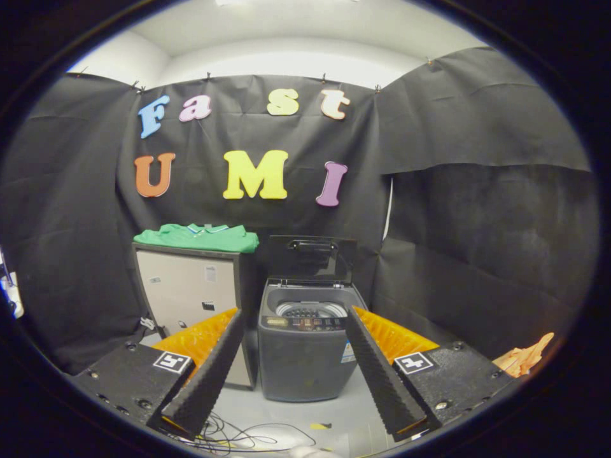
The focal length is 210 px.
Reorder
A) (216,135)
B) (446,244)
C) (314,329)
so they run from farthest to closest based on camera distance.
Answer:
1. (216,135)
2. (446,244)
3. (314,329)

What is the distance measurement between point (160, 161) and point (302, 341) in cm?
134.1

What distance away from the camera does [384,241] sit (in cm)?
123.7

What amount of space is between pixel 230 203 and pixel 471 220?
1.210m

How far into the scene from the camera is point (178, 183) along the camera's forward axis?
1.060m

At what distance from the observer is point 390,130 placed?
3.373 feet

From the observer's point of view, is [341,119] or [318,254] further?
[341,119]

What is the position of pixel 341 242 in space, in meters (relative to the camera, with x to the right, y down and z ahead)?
(0.147, 0.063, 0.842)

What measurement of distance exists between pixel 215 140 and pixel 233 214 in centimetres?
52.4

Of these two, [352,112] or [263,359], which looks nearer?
[263,359]

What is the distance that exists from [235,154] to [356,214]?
82.2 centimetres

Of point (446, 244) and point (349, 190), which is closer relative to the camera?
point (446, 244)

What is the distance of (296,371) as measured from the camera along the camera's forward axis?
67.3cm

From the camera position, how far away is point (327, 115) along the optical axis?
3.577ft

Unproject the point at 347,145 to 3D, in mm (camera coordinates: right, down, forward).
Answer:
(259, -583, 1158)

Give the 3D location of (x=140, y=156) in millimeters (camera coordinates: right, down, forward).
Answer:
(-1064, -565, 960)

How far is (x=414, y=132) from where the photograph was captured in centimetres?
83.7

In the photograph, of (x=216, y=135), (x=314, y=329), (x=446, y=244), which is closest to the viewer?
(x=314, y=329)

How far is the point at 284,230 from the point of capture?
48.44 inches

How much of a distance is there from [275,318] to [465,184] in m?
0.959

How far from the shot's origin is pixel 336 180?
47.60 inches

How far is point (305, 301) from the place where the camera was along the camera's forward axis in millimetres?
856

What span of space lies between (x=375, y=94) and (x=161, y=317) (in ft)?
6.146
